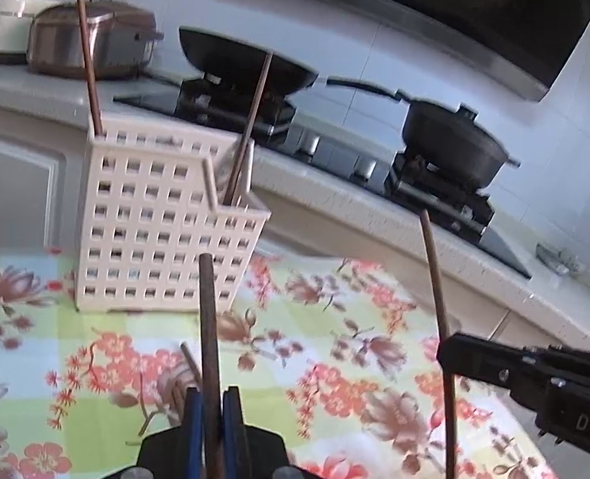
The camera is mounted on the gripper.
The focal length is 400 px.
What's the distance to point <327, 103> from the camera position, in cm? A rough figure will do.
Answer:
108 cm from the camera.
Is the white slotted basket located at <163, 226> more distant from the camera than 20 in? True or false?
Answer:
false
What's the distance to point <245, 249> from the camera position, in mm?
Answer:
Estimated at 328 mm.
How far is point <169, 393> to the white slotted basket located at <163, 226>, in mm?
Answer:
My estimate is 121 mm.
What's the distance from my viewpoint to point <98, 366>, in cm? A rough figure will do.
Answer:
That's 25 cm.
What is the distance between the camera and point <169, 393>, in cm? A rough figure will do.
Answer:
About 25 cm.
